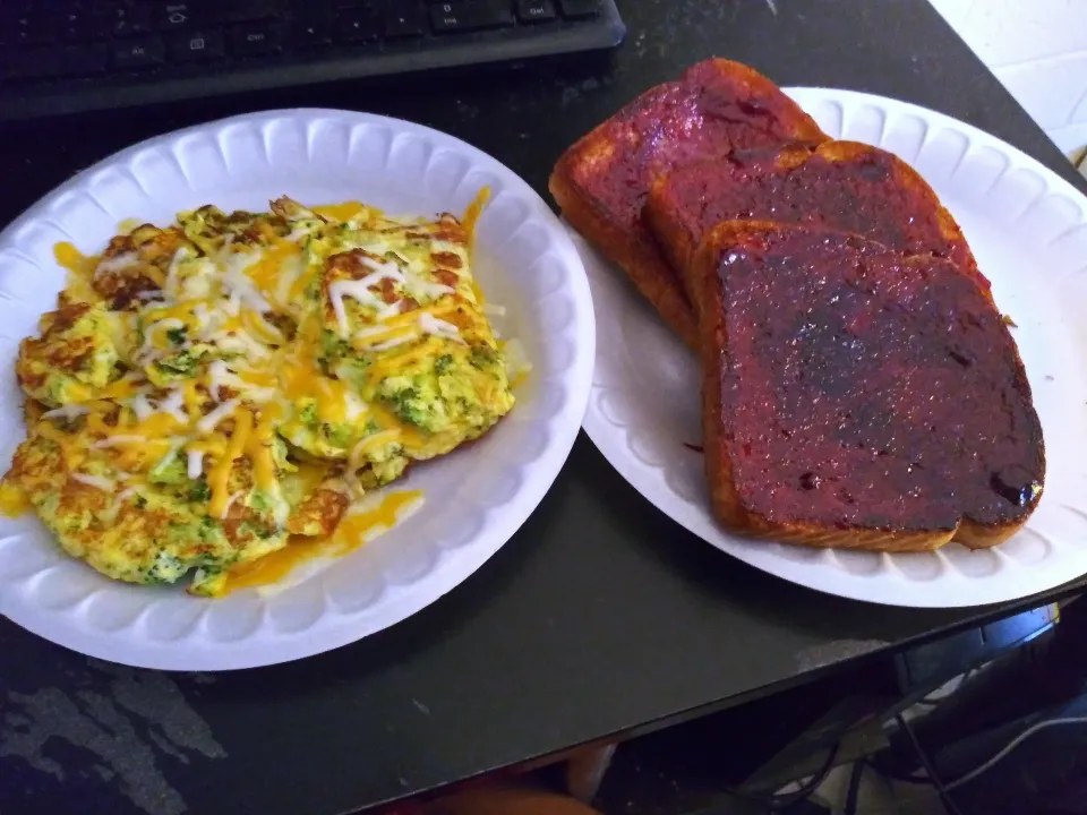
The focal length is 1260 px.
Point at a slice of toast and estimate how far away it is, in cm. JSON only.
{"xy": [859, 394], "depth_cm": 42.5}
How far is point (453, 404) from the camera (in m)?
0.404
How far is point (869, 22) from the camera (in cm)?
56.9
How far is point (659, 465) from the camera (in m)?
0.414
